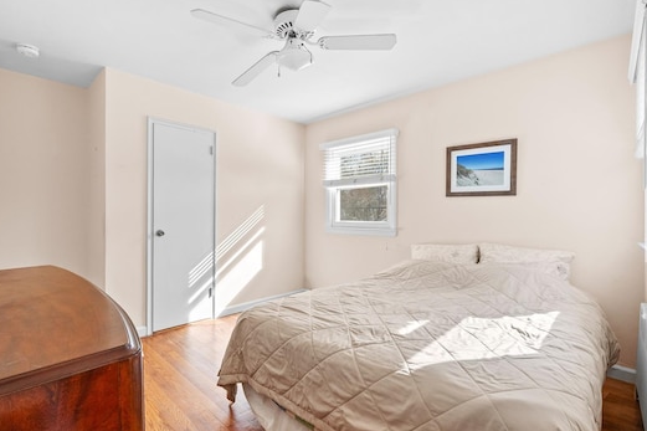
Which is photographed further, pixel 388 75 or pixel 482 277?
pixel 388 75

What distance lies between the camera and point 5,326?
2.30ft

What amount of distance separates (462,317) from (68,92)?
396 cm

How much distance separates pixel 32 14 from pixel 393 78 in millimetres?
2738

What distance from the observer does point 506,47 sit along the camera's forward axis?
2.62m

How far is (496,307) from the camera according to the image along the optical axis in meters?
2.10

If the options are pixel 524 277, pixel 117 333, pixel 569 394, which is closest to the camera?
pixel 117 333

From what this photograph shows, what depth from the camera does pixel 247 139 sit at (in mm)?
3985

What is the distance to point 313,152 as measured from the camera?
4548 mm

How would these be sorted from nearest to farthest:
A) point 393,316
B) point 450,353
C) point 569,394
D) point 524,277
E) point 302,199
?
point 569,394 → point 450,353 → point 393,316 → point 524,277 → point 302,199

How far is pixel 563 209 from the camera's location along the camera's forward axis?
2662 mm

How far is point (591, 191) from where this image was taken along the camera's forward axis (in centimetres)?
255

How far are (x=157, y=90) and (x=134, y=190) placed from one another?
1.01m

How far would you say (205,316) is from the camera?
3553 mm

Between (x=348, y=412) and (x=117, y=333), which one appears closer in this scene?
(x=117, y=333)

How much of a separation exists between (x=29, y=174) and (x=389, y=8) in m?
3.35

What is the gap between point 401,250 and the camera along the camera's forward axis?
3.60m

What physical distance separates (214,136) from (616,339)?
3.84 meters

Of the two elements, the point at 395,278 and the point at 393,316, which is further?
the point at 395,278

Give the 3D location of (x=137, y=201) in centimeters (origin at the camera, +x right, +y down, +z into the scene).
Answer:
(-177, -13, 307)

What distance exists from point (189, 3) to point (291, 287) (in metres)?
3.40

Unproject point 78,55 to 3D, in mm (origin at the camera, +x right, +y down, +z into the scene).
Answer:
(-1971, -1286, 2604)

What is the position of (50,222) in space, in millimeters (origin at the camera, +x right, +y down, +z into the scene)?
(-2610, 72, 3058)
